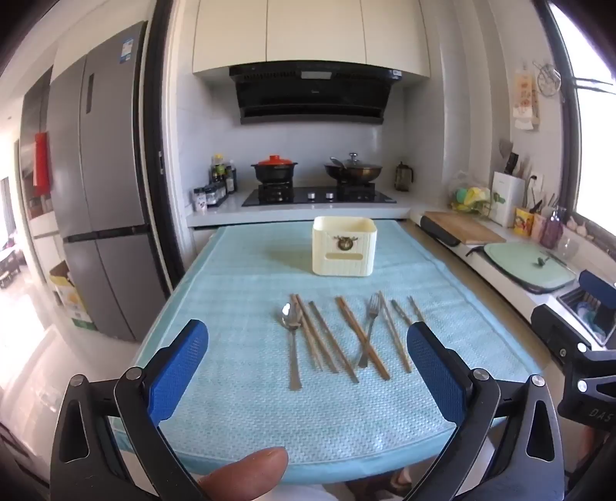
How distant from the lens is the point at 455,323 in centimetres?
41.6

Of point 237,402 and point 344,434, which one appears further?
point 237,402

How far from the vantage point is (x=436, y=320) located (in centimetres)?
43.3

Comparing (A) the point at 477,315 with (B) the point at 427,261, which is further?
(B) the point at 427,261

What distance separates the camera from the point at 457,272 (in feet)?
1.994

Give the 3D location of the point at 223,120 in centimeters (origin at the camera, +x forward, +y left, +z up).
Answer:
(126.2, 52.1, 85.2)

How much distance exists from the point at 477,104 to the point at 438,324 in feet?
3.762

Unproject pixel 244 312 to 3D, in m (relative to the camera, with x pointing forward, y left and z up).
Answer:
(0.483, 0.130, -0.121)

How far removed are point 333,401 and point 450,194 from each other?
44.12 inches

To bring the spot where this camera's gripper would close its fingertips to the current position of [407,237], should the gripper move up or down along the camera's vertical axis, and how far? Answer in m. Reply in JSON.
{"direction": "up", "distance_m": 0.104}

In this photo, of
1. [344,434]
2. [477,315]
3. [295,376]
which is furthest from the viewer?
[477,315]

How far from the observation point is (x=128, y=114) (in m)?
0.667

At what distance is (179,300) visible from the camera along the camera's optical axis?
51.1 centimetres

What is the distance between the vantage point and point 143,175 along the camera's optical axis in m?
0.788

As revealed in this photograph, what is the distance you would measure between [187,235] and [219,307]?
610 mm

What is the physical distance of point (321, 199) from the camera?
110.9 cm

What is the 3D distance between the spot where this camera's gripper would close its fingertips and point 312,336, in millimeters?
311

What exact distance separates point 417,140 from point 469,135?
13.55 inches

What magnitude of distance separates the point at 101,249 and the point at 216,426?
121.3 centimetres

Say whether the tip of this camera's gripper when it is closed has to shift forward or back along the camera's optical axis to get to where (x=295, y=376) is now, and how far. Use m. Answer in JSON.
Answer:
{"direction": "forward", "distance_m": 0.207}

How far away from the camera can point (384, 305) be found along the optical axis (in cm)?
48.6

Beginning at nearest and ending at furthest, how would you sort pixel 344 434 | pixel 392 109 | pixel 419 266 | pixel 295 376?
pixel 344 434
pixel 295 376
pixel 419 266
pixel 392 109

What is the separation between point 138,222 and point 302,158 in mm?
1018

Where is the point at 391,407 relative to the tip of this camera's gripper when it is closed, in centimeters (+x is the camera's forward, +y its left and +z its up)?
(14.2, -12.2, -18.1)

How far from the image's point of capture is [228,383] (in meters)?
0.318

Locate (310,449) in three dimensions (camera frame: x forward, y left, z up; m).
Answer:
(0.223, -0.006, -0.241)

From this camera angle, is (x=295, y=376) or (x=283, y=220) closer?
(x=295, y=376)
